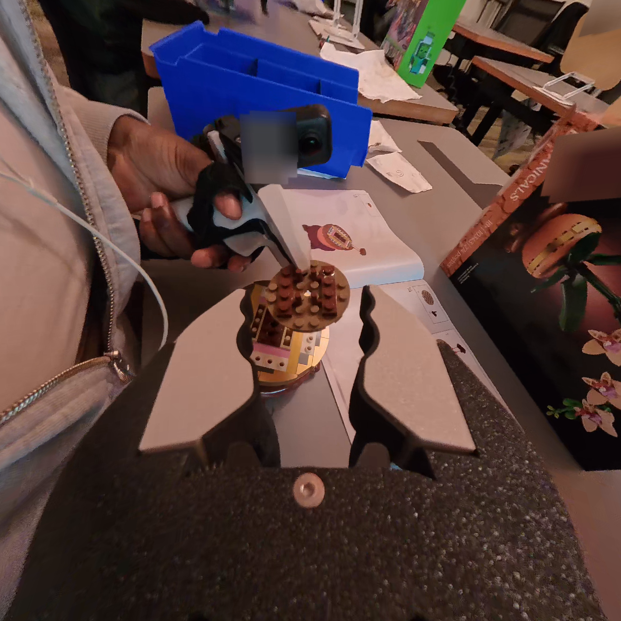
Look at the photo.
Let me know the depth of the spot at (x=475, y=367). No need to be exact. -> Approx. 0.29 m
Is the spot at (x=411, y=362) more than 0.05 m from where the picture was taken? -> Yep
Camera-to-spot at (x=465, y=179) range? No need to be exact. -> Approx. 0.56 m
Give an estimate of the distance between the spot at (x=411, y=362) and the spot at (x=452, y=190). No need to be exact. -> Approx. 0.56 m
